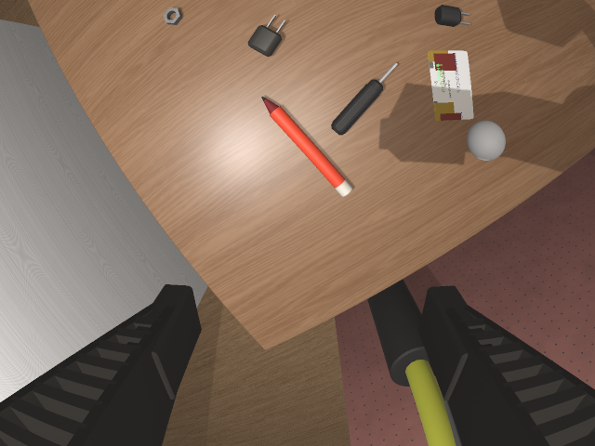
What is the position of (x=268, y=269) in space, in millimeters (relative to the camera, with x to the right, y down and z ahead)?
(-38, 61, 421)

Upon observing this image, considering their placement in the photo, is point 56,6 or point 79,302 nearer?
point 56,6

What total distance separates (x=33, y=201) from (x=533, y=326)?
1.02 metres

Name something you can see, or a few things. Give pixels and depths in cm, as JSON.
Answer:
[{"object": "screwdriver", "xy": [359, 104], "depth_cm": 33.3}, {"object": "marker", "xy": [308, 148], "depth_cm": 35.2}, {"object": "ball", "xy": [486, 140], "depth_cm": 31.3}, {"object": "charger", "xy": [266, 39], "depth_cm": 31.0}, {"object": "plug", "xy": [449, 16], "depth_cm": 28.6}, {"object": "nut", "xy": [170, 13], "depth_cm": 31.2}]

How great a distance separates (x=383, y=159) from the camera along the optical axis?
0.37 meters

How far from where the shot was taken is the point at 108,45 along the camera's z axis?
0.33 metres

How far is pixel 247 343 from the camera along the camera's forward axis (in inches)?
61.77

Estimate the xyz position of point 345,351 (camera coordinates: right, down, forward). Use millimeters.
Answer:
(122, 333, 793)

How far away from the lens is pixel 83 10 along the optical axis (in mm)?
307

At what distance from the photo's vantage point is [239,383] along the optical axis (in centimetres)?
167.3

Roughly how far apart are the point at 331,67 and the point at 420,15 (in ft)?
0.42

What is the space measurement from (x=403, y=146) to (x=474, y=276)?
532 mm

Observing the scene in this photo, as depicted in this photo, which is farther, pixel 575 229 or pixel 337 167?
pixel 575 229

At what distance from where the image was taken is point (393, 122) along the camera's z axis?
0.35 metres

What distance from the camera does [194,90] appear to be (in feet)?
1.14

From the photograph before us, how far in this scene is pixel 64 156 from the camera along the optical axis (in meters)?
0.66

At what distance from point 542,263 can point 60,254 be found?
3.393ft

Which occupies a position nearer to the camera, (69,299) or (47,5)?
(47,5)
